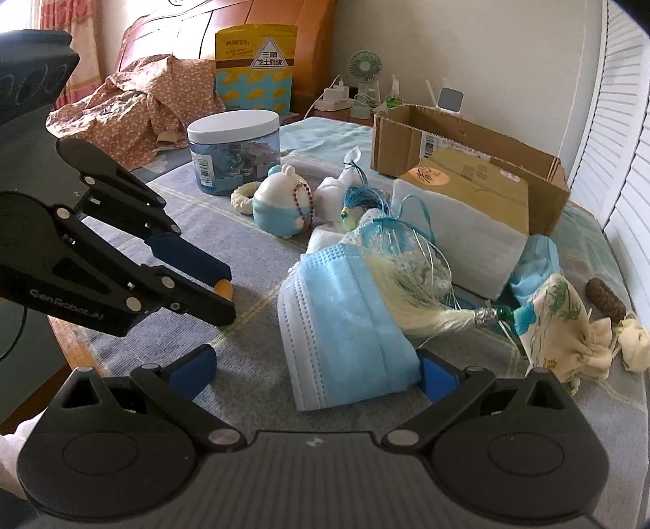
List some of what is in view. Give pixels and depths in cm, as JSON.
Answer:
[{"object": "small fan", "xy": [365, 68], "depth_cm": 69.1}, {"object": "printed pouch", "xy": [564, 321], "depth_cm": 12.3}, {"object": "tassel", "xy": [427, 313], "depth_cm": 15.7}]

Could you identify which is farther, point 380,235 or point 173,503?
point 380,235

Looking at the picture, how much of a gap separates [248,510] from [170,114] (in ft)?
2.87

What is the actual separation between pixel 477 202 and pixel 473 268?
4.4 centimetres

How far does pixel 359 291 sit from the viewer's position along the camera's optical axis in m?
0.14

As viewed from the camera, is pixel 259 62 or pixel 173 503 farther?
pixel 259 62

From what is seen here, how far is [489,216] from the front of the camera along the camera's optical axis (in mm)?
158

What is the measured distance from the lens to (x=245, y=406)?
13.3 centimetres

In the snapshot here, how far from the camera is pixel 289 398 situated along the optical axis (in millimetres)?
138

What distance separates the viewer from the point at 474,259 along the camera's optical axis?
0.18 m

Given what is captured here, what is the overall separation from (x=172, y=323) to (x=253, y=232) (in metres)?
0.10

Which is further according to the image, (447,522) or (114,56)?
(114,56)

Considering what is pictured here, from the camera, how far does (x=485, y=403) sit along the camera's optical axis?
74 mm

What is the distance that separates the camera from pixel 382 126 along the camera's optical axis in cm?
29.2

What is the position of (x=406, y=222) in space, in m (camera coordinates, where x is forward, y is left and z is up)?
(0.190, -0.060, 0.037)

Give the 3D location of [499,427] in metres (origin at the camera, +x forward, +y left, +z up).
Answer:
(0.051, -0.040, -0.032)

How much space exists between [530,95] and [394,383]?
997 millimetres

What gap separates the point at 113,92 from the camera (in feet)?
2.44
